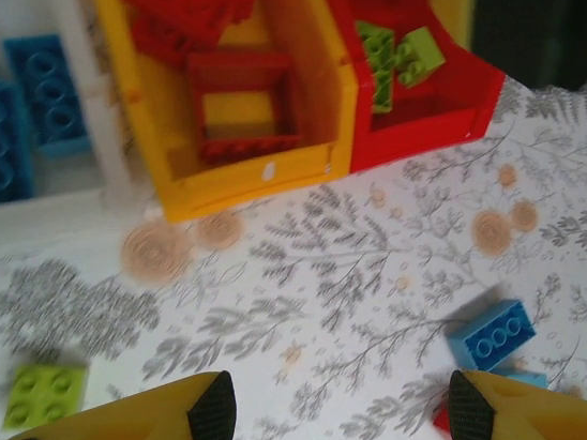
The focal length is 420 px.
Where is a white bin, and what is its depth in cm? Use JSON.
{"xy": [100, 141], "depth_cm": 19.4}
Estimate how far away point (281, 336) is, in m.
0.282
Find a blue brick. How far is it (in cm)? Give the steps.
Position in the image: (492, 334)
Endpoints: (457, 363), (527, 314)
Size in the image = √((527 − 457)² + (363 − 314)²) = 85 px
Actual size ≈ 6.9 cm
Depth = focal length × actual size / size in the image = 420 × 6.9 / 85 = 34.1 cm
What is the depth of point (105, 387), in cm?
24.3
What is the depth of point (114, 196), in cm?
21.6
